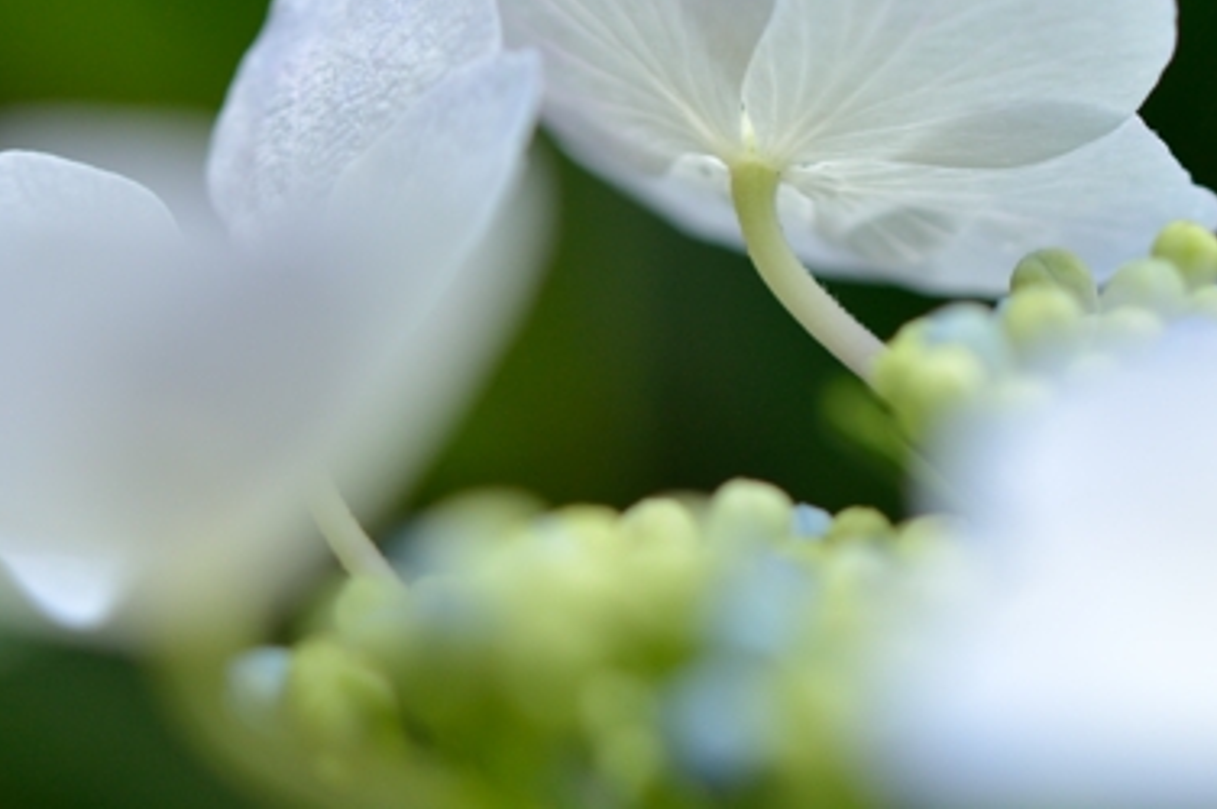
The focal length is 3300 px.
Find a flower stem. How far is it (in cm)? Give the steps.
Pixel: (797, 273)
Edges: (733, 166), (869, 383)
Size in the image = √((869 − 733)² + (383 − 166)²) = 256 px
True size ≈ 1.0 cm
Distance = focal length × true size ÷ size in the image = 3300 × 1.0 ÷ 256 = 12.9 cm
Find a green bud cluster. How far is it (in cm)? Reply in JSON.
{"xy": [1115, 312], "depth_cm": 12.2}
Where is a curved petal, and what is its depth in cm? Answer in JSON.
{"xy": [956, 211], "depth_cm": 14.2}
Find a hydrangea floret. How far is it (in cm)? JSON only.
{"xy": [801, 14], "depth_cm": 12.2}
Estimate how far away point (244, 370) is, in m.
0.099
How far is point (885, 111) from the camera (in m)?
0.127
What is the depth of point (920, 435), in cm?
11.4
